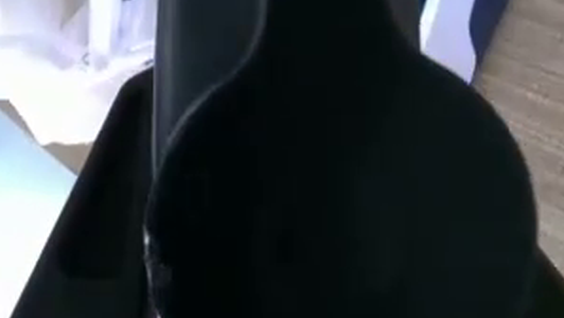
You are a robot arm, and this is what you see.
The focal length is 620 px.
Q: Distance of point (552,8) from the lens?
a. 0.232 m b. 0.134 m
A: a
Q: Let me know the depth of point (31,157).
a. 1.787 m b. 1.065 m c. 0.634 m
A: a
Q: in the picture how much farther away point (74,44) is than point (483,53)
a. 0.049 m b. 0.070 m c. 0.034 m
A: a
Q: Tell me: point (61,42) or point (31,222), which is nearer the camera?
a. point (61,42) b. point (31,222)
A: a
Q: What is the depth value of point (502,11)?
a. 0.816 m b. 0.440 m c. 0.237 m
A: c
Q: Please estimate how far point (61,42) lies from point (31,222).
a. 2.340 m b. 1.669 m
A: b
